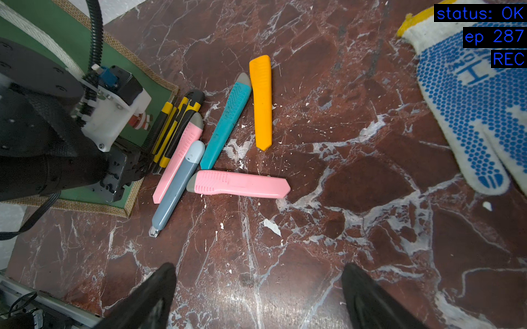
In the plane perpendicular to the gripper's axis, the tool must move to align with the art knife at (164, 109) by 16.6 centimetres to the left and 2.3 centimetres up.
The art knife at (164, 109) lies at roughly 32.9 centimetres from the camera.
